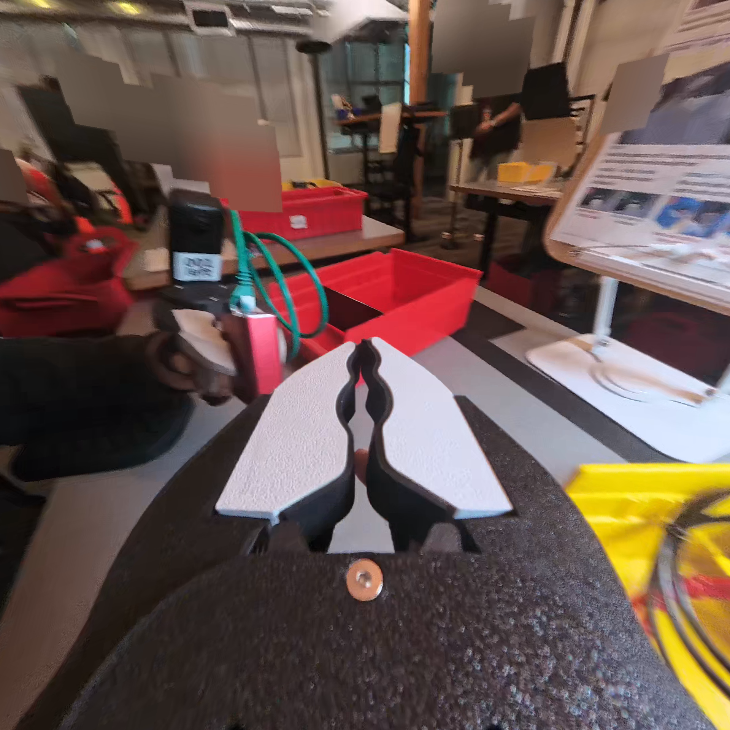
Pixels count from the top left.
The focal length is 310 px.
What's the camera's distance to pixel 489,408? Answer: approximately 393mm
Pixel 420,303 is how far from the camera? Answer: approximately 428mm
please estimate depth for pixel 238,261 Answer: approximately 203mm
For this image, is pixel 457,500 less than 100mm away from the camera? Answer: yep
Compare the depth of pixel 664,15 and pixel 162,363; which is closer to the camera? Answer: pixel 162,363
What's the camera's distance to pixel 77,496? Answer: approximately 318mm
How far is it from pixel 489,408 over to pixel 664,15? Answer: approximately 5220mm
